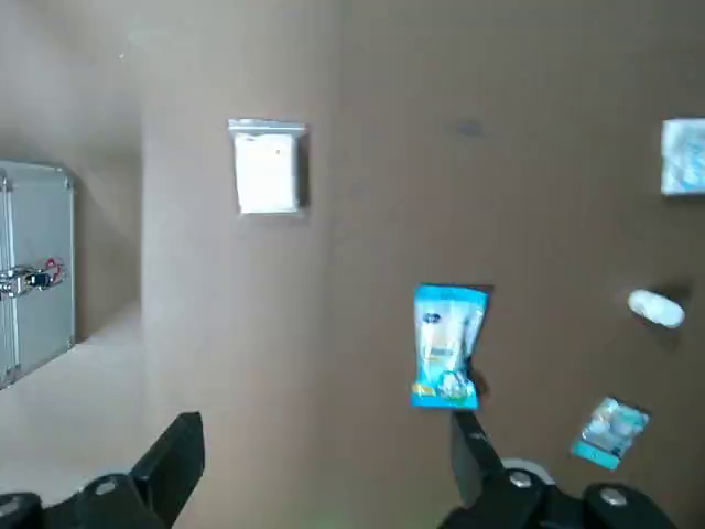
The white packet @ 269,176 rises 0.023 m from the tabletop.
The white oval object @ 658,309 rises 0.063 m from the tabletop.
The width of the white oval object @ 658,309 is 0.034 m.
